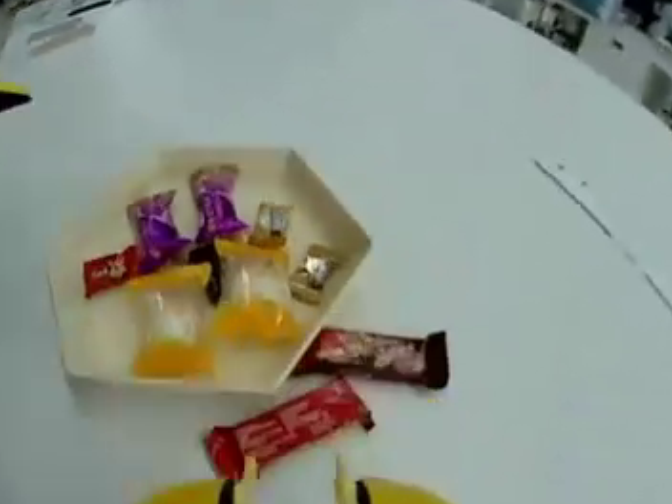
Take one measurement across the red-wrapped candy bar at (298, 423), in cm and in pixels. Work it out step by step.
Real size ≈ 8.7 cm
Endpoints: (211, 458), (362, 399)
Apparent size = √((362 − 211)² + (458 − 399)²) = 162 px
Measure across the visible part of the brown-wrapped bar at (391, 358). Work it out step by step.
Real size ≈ 8.5 cm
Endpoints: (303, 355), (448, 361)
Apparent size = √((448 − 303)² + (361 − 355)²) = 145 px
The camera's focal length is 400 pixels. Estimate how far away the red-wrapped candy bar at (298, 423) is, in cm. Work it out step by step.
Distance = focal length × real size ÷ apparent size = 400 × 8.7 ÷ 162 = 21.5 cm
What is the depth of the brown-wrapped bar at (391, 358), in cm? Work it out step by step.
Distance = focal length × real size ÷ apparent size = 400 × 8.5 ÷ 145 = 23.4 cm
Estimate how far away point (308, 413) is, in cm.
20.7
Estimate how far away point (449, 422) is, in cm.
21.7
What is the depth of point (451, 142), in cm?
36.8
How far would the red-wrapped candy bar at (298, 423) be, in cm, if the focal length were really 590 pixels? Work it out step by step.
Distance = focal length × real size ÷ apparent size = 590 × 8.7 ÷ 162 = 31.7 cm
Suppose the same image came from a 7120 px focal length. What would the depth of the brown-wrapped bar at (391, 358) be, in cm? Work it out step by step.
Distance = focal length × real size ÷ apparent size = 7120 × 8.5 ÷ 145 = 417.4 cm
